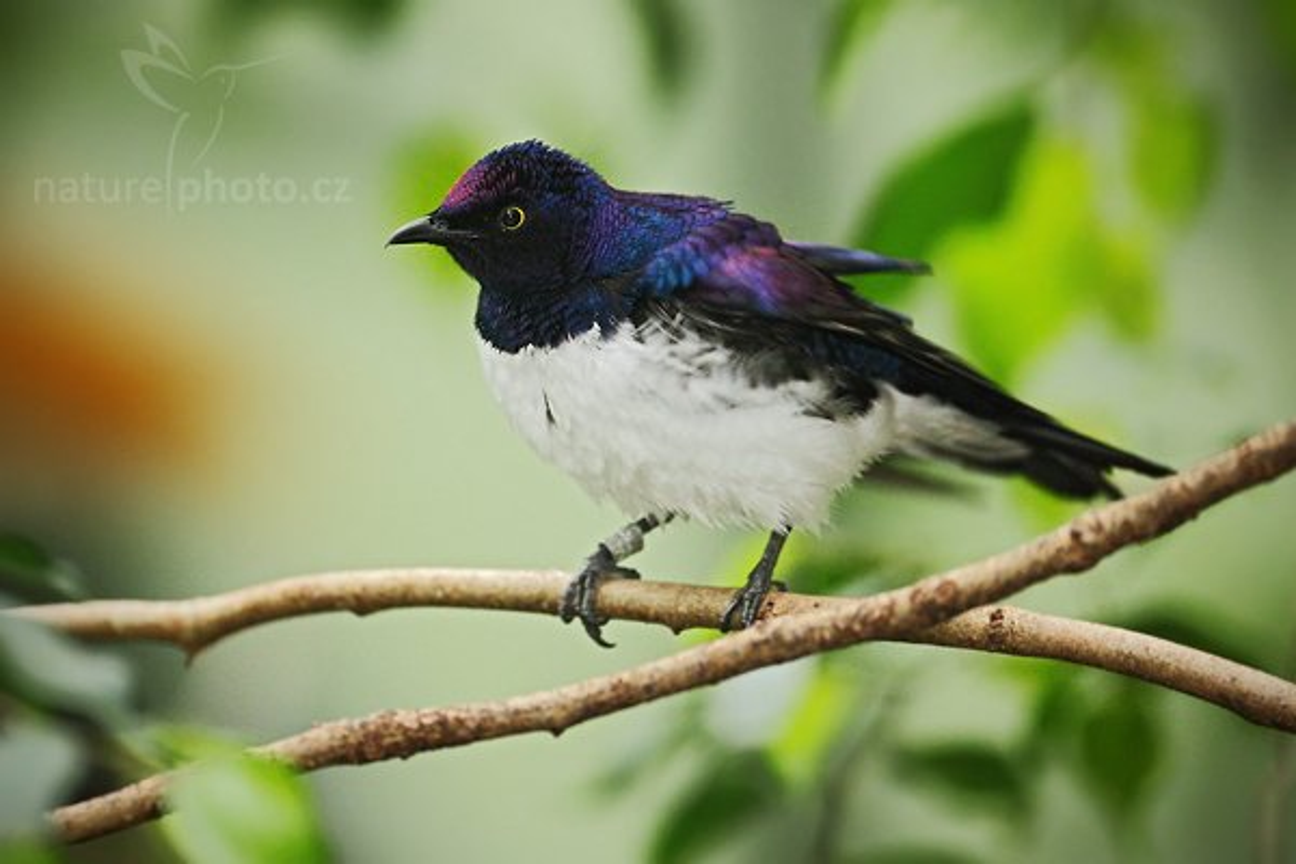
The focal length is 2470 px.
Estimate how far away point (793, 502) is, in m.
0.495
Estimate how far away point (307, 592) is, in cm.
47.8
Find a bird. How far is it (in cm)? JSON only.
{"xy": [713, 361], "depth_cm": 49.5}
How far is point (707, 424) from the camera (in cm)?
49.2
